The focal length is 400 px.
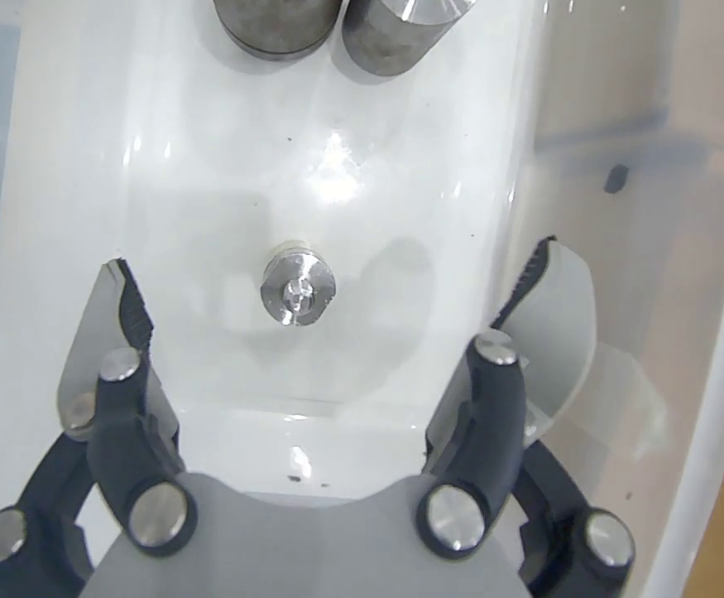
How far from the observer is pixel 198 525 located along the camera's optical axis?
2.32 inches

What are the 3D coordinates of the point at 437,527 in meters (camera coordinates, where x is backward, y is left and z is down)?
(-0.060, -0.010, 0.032)

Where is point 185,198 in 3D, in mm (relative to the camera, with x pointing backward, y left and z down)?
(-160, 76, -42)

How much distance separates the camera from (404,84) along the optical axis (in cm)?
16.5

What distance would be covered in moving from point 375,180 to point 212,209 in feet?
0.238

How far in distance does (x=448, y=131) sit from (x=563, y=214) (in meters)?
0.060

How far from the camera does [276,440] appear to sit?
19.4 cm

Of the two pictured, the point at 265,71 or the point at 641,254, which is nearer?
the point at 641,254

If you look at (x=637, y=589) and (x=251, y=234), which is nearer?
(x=637, y=589)

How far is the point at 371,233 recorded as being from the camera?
17.8 centimetres

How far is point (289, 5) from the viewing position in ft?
0.355

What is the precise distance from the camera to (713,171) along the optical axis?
10.3 cm

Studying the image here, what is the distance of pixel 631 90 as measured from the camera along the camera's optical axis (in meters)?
0.128

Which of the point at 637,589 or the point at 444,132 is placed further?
the point at 444,132

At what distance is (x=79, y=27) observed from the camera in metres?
0.134

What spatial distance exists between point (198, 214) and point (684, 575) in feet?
0.654

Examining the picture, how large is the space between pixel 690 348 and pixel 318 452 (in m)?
0.153

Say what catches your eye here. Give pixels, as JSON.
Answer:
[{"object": "small silver hex-headed fitting", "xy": [296, 291]}]
